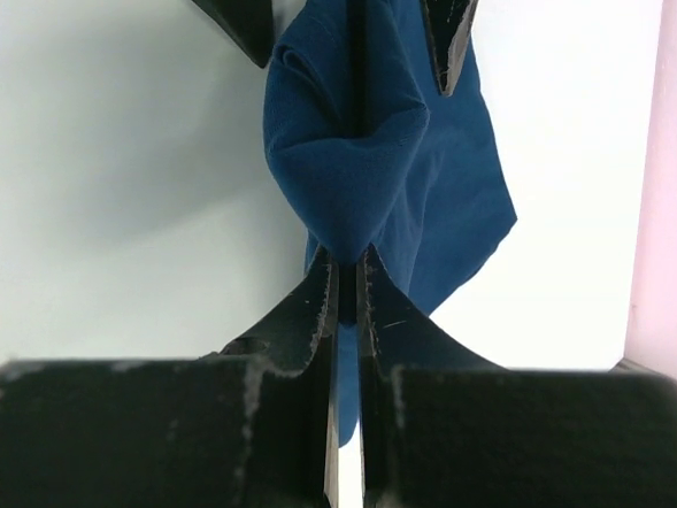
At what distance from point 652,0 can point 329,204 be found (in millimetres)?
449

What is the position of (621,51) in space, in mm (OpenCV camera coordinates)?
(269, -193, 420)

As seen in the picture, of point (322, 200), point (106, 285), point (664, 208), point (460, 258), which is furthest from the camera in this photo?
point (664, 208)

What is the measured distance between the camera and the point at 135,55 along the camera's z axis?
20.0 centimetres

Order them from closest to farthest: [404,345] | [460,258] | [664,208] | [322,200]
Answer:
[404,345], [322,200], [460,258], [664,208]

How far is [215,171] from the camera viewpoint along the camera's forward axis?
0.755ft

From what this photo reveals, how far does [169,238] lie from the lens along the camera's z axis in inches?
8.85

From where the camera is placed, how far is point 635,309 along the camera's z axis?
0.56 metres

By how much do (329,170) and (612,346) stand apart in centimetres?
55.2

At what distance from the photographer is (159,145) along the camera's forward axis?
0.21 m

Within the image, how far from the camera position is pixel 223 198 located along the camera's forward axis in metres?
0.24

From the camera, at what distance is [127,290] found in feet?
0.72

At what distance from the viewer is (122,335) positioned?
0.22 meters

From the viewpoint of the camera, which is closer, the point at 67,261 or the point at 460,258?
the point at 67,261

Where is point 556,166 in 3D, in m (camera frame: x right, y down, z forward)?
(0.198, -0.080, 0.401)

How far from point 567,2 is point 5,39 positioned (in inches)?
15.09

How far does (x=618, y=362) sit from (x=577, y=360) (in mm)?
128

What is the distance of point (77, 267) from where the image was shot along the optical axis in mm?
205

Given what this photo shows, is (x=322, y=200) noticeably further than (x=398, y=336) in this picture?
Yes

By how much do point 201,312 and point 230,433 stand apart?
0.707 feet

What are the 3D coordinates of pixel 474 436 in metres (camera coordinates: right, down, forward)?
(0.011, 0.015, 0.037)

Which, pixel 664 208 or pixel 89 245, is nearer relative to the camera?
pixel 89 245
